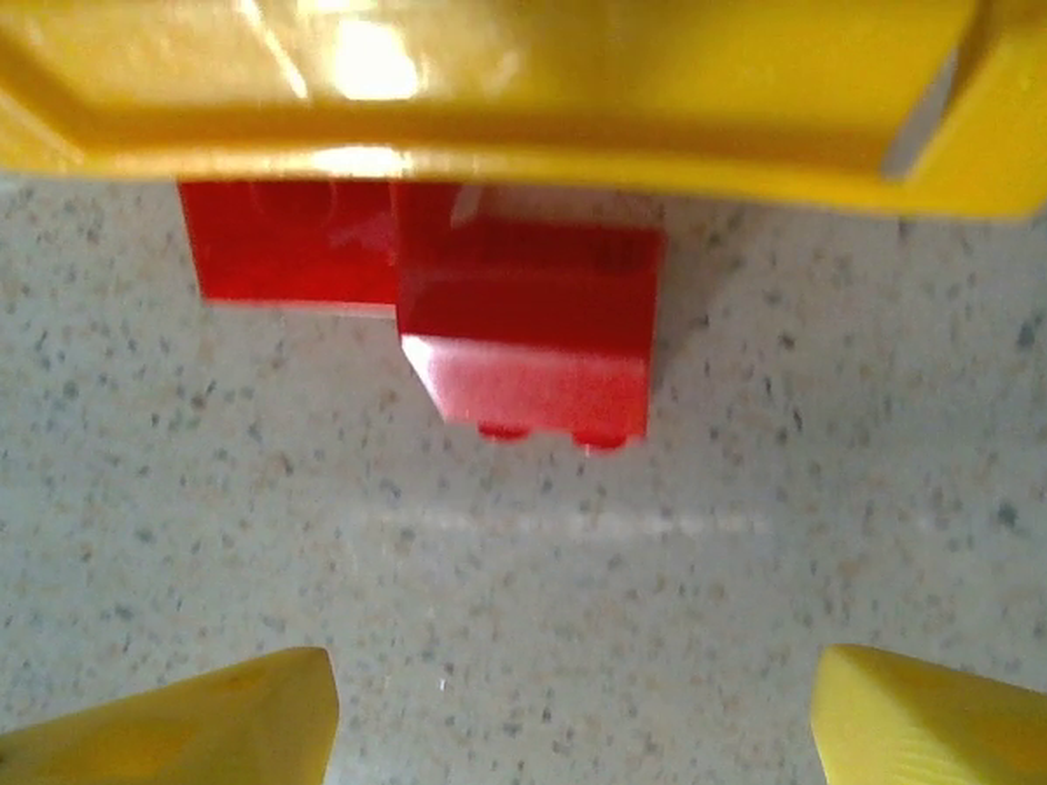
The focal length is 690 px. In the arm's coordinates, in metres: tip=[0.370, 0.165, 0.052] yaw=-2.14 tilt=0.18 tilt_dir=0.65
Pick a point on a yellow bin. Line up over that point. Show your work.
Yellow bin: pixel (525, 88)
Where the gripper would land: (606, 529)
Error right in the image ≈ -0.004 m
Error up in the image ≈ 0.072 m
Image right, in the arm's axes = (cos(yaw), sin(yaw)) = (cos(-2.14), sin(-2.14)) = (-0.539, -0.842)
Image up, in the arm's axes = (-sin(yaw), cos(yaw)) = (0.842, -0.539)
Move = error right · image right + error up · image up = -0.004 · (-0.539, -0.842) + 0.072 · (0.842, -0.539) = (0.063, -0.035) m
Target = tip + move = (0.370, 0.165) + (0.063, -0.035) = (0.433, 0.130) m
Length of the move = √(0.063² + (-0.035)²) = 0.072 m
Lined up before the move (within 0.02 m)? 0.072 ≥ 0.02, so no
